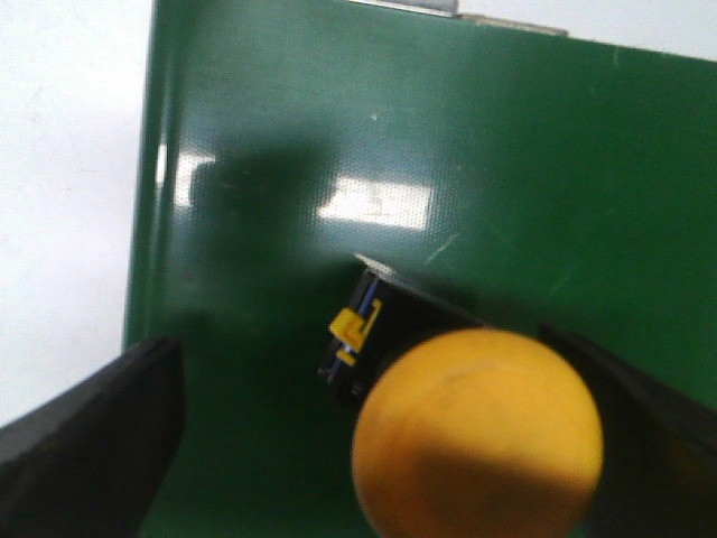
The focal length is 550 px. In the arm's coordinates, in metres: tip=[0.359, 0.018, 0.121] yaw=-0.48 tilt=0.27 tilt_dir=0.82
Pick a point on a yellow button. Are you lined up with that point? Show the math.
Yellow button: pixel (475, 435)
Where the gripper would land: (357, 403)
Gap right in the picture: about 0.015 m
Gap up in the picture: about 0.008 m (measured parallel to the ground, though from here the point appears below the landing spot)
Picture right, in the arm's axes = (cos(yaw), sin(yaw)) = (cos(-0.48), sin(-0.48)) = (0.887, -0.462)
Picture up, in the arm's axes = (-sin(yaw), cos(yaw)) = (0.462, 0.887)
Move = gap right * picture right + gap up * picture up = 0.015 * (0.887, -0.462) + 0.008 * (0.462, 0.887) = (0.017, 0.000) m
Goal = tip + move = (0.359, 0.018) + (0.017, 0.000) = (0.376, 0.018) m
Length of the move = sqrt(0.017^2 + 0.000^2) = 0.017 m
Lined up (within 0.02 m)? 0.017 < 0.02, so yes
